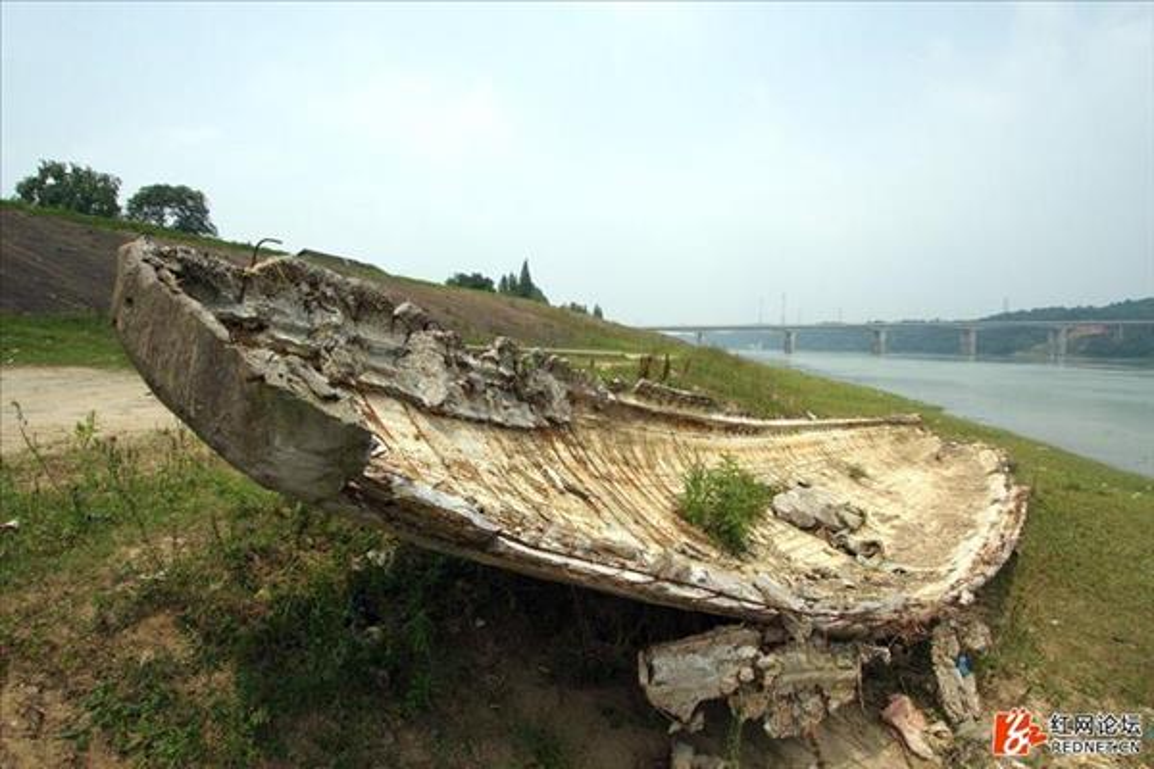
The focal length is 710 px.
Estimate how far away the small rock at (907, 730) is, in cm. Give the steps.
Endpoints: (887, 698), (936, 756)
Physical span ~ 38.6 cm
Span in pixels = sqrt((936 - 887)**2 + (756 - 698)**2) = 76 px
Distance from the camera = focal length * physical span / span in pixels = 710 * 38.6 / 76 = 360.6 cm
